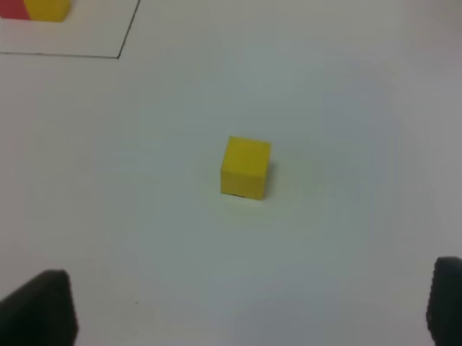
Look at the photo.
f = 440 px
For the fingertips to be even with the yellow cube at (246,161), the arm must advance 27 cm.
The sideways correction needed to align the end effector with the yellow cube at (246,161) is 2 cm right.
